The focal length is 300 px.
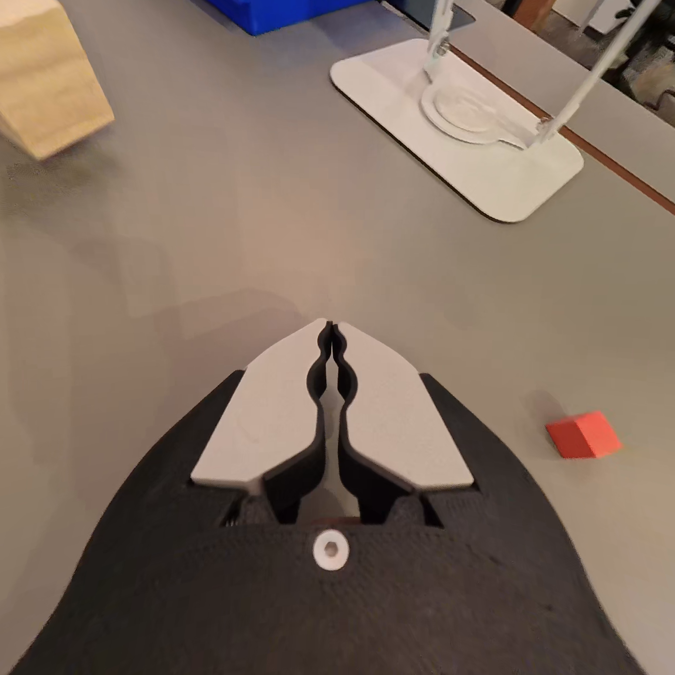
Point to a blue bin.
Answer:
(283, 2)

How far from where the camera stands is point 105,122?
0.578ft

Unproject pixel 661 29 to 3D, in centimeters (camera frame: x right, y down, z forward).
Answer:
(171.8, -163.6, 164.7)

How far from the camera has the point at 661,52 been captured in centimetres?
278.0

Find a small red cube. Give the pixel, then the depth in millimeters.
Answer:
[583, 434], 160 millimeters

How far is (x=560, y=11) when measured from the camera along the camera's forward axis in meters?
2.710

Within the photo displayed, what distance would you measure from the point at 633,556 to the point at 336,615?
211 millimetres

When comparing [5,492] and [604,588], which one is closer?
[5,492]

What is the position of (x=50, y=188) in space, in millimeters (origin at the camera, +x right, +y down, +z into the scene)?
(-173, -90, 177)

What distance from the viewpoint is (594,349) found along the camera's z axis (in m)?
0.213

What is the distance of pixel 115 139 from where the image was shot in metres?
0.201

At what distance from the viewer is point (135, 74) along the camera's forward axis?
9.08 inches

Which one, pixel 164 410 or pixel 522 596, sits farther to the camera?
pixel 164 410

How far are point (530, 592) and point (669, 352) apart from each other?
283 mm

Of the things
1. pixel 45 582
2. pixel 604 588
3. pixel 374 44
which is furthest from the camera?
pixel 374 44

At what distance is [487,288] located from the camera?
0.216 metres

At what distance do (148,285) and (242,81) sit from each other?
20.9 cm

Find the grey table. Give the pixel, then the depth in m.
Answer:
[244, 236], 0.192 m

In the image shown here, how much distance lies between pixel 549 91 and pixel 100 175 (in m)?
0.468

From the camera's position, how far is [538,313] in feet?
0.711
